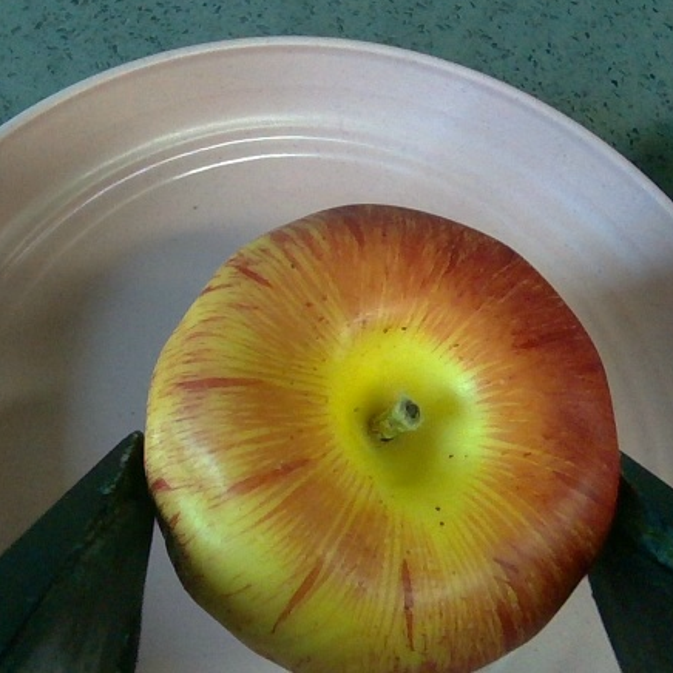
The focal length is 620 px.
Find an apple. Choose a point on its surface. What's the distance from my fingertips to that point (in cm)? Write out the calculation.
Where the fingertips would meet: pixel (348, 441), depth ≈ 10.2 cm
Apple: pixel (382, 460), depth ≈ 7.8 cm
Forward = object depth - fingertip depth = 7.8 - 10.2 = -2.4 cm
Right of the fingertips ≈ 0.2 cm
Down from the fingertips ≈ -0.3 cm
Total distance = √(forward² + right² + down²) = √((-2.4)² + 0.2² + (-0.3)²) = 2.4 cm
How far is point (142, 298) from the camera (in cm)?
15.1
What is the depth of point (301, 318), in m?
0.081
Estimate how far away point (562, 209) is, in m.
0.156
